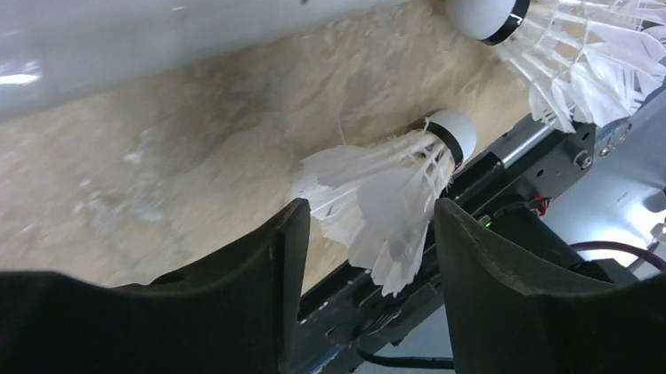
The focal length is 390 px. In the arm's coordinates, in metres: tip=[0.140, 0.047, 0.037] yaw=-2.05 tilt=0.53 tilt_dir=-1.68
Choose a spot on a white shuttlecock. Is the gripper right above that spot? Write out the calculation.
White shuttlecock: at (370, 189)
Where the gripper would land: (360, 189)
Gap right in the image ~ 0.004 m
Gap up in the image ~ 0.000 m
Image right, in the arm's axes = (cos(yaw), sin(yaw)) = (cos(-2.05), sin(-2.05)) = (-0.461, -0.887)
Image up, in the arm's axes = (-sin(yaw), cos(yaw)) = (0.887, -0.461)
Move = gap right * image right + gap up * image up = 0.004 * (-0.461, -0.887) + 0.000 * (0.887, -0.461) = (-0.002, -0.004) m
New position = tip + move = (0.140, 0.047) + (-0.002, -0.004) = (0.138, 0.043) m
Distance to move = sqrt((-0.002)**2 + (-0.004)**2) = 0.004 m
Lined up (within 0.02 m)? 0.004 < 0.02, so yes
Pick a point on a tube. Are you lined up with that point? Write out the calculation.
Tube: at (110, 13)
Where the gripper would land: (360, 189)
Gap right in the image ~ -0.057 m
Gap up in the image ~ 0.084 m
Image right, in the arm's axes = (cos(yaw), sin(yaw)) = (cos(-2.05), sin(-2.05)) = (-0.461, -0.887)
Image up, in the arm's axes = (-sin(yaw), cos(yaw)) = (0.887, -0.461)
Move = gap right * image right + gap up * image up = -0.057 * (-0.461, -0.887) + 0.084 * (0.887, -0.461) = (0.101, 0.012) m
New position = tip + move = (0.140, 0.047) + (0.101, 0.012) = (0.241, 0.059) m
Distance to move = sqrt(0.101**2 + 0.012**2) = 0.102 m
Lined up (within 0.02 m)? 0.102 >= 0.02, so no
